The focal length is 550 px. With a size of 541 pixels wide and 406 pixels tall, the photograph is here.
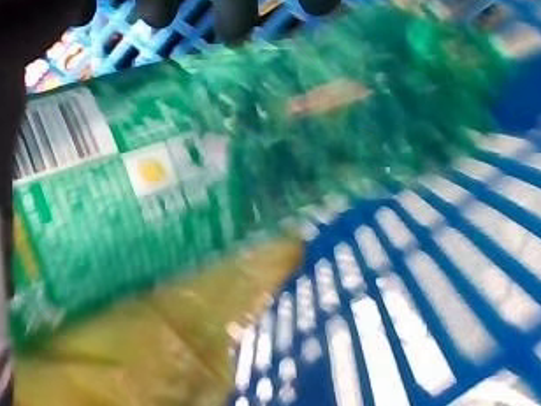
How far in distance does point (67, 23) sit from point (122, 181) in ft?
0.188

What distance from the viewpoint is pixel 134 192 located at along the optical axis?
11.4 centimetres

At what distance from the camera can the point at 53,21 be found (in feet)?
0.182

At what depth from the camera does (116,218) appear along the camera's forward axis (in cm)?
11.2

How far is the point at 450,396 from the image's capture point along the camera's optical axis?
156 mm

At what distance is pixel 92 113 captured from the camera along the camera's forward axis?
0.113 m

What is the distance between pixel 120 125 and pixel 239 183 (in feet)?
0.099

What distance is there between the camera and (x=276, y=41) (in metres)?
0.141

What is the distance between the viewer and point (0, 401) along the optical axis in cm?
7.7

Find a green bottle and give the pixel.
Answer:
[234, 169]

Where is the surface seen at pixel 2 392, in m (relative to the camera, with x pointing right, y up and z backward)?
(-0.038, -0.027, -0.077)

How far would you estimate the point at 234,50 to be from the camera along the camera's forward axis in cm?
13.7

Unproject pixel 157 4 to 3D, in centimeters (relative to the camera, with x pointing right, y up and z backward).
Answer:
(-3.3, 5.9, -15.8)
